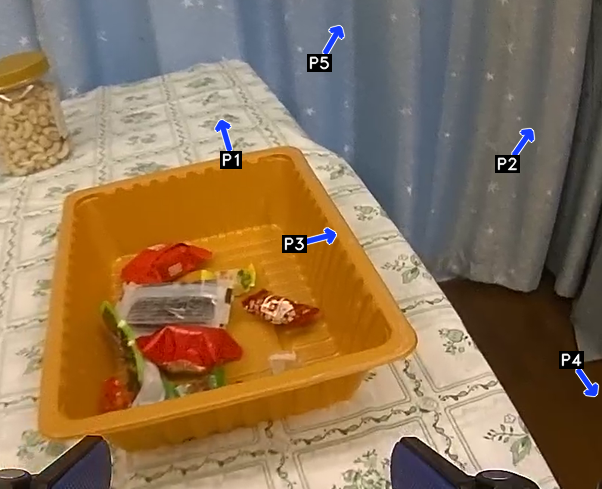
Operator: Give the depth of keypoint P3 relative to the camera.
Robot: 0.399 m
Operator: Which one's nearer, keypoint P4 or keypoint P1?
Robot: Keypoint P1
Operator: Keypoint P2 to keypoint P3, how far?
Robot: 1.058 m
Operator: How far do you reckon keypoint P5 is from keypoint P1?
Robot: 0.467 m
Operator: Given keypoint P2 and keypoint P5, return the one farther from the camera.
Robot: Keypoint P2
